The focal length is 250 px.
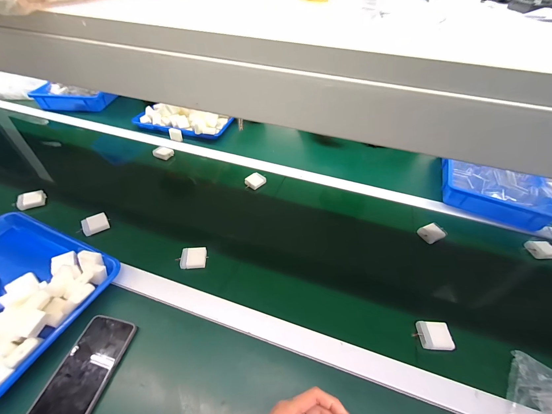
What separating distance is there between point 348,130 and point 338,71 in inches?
1.53

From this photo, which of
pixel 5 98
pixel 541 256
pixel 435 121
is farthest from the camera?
pixel 5 98

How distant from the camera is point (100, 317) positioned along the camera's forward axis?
0.421m

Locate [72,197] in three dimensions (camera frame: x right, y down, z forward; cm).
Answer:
(-98.2, -4.4, 120.8)

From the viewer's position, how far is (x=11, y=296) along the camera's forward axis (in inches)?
15.20

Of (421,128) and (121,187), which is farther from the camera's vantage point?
(121,187)

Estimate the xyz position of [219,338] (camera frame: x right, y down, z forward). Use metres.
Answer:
(-0.137, 0.315, 0.601)

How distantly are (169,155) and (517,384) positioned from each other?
35.01 inches

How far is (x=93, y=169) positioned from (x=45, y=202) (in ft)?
2.166

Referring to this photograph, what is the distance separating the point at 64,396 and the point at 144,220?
1.004m

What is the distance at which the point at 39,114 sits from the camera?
919 mm

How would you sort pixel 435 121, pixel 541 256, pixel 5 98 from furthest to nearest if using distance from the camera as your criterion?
pixel 5 98 → pixel 541 256 → pixel 435 121

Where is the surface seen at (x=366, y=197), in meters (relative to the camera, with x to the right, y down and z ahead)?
(0.249, -0.027, 0.689)

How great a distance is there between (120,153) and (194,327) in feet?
2.990

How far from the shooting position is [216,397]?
556mm

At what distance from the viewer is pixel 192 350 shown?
1.853 feet

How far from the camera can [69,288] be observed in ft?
1.365

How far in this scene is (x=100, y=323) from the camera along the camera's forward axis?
413 millimetres

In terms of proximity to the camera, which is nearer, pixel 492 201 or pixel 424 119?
pixel 424 119

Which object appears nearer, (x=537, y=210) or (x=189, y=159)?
(x=537, y=210)

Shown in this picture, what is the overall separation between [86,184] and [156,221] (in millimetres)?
359

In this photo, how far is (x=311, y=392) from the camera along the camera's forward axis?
313 mm

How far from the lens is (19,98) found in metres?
0.991
